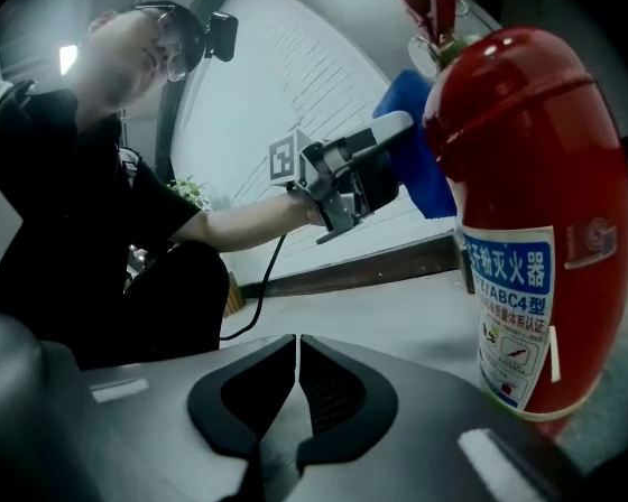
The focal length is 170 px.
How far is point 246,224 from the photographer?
0.273m

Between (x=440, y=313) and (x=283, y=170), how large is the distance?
22.13 inches

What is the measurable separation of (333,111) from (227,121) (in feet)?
3.493

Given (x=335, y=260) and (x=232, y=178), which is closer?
(x=335, y=260)

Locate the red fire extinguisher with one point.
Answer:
(532, 198)

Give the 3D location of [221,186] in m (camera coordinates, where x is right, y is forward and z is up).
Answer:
(-0.935, 1.530, 0.669)

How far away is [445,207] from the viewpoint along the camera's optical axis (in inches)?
6.22

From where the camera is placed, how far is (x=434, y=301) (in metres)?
0.499

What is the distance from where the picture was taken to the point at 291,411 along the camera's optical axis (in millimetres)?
310

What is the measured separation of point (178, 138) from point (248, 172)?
2119 millimetres

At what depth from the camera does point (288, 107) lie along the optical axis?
0.826 meters

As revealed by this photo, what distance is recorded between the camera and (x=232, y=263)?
1.895 metres

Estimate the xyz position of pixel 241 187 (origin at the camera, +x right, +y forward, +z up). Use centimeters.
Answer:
(-61.7, 133.9, 55.3)

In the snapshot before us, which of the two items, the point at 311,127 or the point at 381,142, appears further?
the point at 311,127

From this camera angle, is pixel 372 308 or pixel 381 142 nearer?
pixel 381 142

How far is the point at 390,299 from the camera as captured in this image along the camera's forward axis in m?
0.653

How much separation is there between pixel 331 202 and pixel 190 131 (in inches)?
104.75

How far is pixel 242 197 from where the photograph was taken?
1.376m
